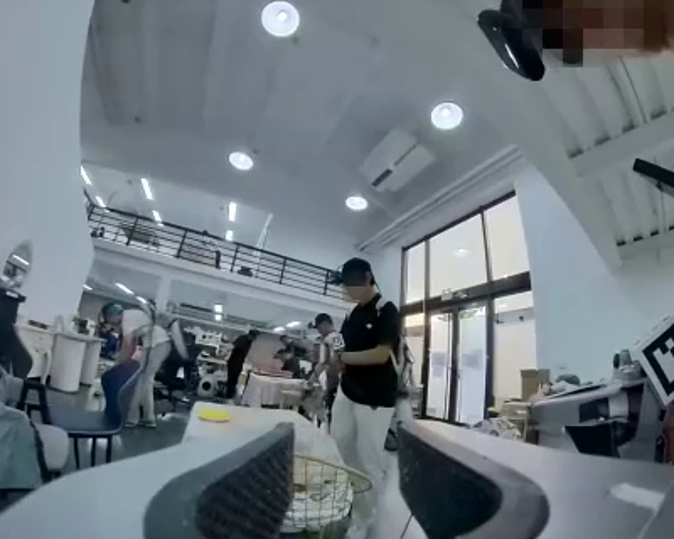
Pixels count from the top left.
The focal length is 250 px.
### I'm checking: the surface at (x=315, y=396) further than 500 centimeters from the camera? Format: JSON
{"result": false}

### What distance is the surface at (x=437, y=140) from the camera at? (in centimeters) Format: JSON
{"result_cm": 487}

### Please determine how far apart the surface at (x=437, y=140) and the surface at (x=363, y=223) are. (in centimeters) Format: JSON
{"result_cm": 330}

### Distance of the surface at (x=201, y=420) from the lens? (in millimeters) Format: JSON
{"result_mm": 945}

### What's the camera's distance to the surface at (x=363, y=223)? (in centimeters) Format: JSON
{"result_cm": 763}

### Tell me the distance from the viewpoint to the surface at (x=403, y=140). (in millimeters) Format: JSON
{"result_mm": 4688}

